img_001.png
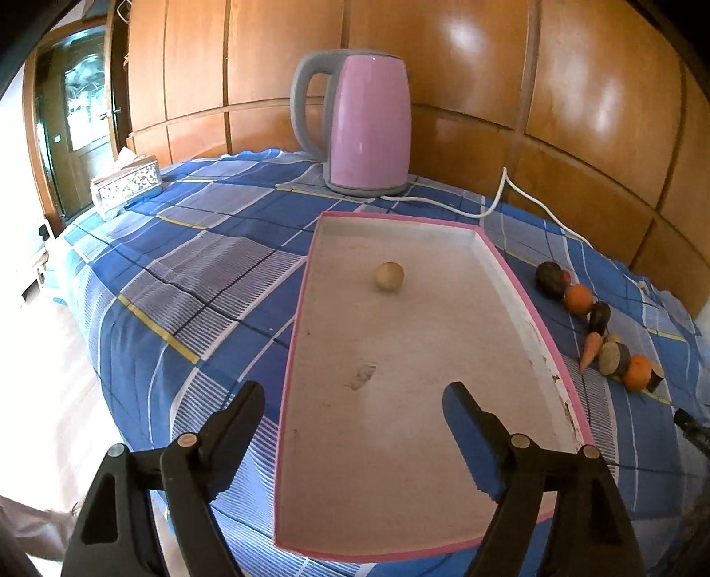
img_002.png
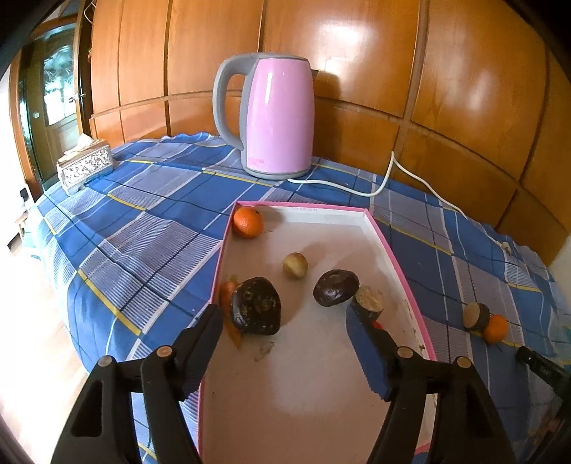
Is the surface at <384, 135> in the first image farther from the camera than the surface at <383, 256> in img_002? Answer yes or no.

yes

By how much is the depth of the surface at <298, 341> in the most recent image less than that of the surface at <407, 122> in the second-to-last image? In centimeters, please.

16.8 cm

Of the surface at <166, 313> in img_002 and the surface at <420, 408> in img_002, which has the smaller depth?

the surface at <420, 408> in img_002

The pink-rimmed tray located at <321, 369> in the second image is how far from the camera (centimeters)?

about 16.5 cm

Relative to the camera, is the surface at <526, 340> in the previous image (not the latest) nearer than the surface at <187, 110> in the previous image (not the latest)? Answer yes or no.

yes

